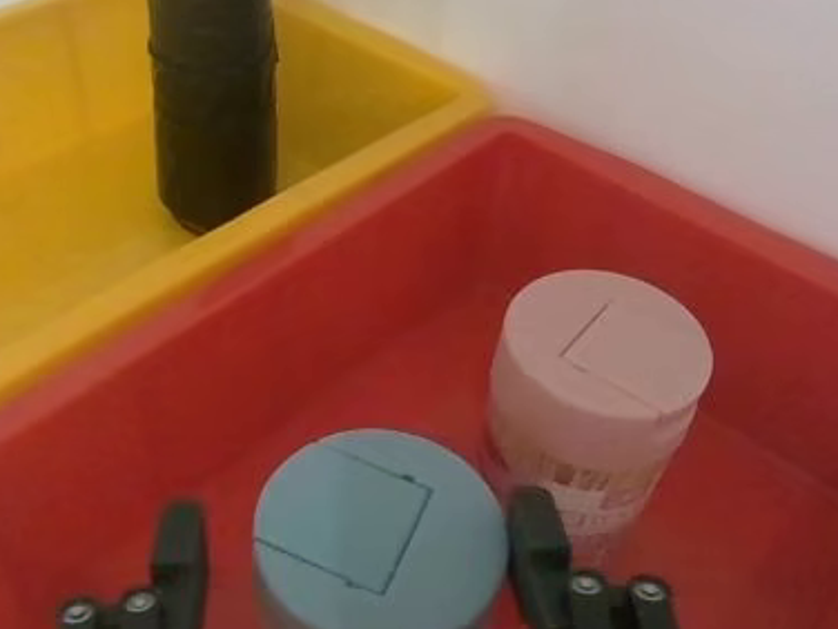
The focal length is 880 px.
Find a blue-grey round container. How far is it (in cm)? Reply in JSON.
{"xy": [371, 552], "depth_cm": 16.3}
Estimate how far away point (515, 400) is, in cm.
20.7
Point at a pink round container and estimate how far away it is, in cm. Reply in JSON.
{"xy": [593, 380], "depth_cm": 19.8}
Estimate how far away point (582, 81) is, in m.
0.290
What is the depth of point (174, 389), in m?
0.232
